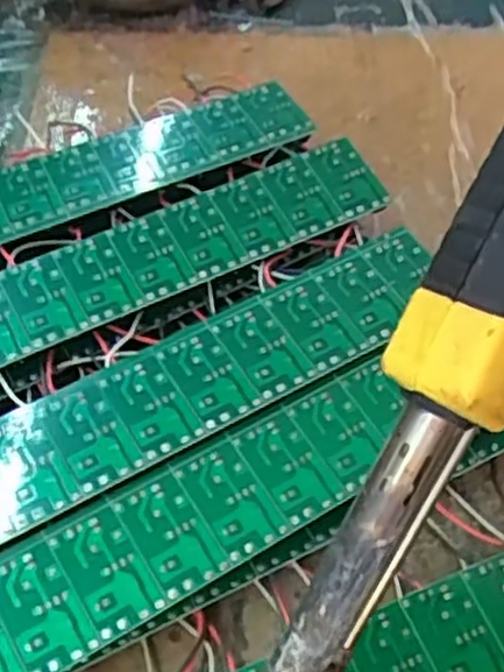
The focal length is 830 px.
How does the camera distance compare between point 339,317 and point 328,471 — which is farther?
point 339,317

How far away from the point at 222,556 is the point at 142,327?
0.316 ft

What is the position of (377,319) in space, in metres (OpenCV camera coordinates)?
(0.042, -0.005, 0.277)

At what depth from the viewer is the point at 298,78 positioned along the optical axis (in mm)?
406

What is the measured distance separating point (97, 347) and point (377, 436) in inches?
4.02

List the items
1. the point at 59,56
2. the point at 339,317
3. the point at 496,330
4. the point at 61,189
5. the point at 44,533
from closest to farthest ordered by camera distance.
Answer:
the point at 496,330
the point at 44,533
the point at 339,317
the point at 61,189
the point at 59,56

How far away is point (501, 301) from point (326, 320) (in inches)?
4.09

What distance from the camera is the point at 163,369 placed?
26.5cm

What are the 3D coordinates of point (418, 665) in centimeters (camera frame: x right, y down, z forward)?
(4.7, 9.3, 22.7)

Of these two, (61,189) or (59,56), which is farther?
(59,56)

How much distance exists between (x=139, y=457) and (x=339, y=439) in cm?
6.2

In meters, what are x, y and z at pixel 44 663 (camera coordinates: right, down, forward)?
(-0.055, 0.087, 0.216)

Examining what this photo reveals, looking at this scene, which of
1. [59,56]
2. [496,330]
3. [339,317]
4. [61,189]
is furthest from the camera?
[59,56]

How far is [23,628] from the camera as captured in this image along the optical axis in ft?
0.725

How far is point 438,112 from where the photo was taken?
393 millimetres

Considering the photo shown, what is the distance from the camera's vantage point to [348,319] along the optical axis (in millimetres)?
277

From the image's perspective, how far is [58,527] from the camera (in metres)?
0.236

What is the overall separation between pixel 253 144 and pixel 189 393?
11.5 centimetres

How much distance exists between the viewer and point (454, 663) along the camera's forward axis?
0.227m

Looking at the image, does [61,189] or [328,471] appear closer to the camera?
[328,471]

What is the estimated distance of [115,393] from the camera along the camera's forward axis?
0.851 ft

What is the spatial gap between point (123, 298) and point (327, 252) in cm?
8.2

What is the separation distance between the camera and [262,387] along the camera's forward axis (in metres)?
0.261
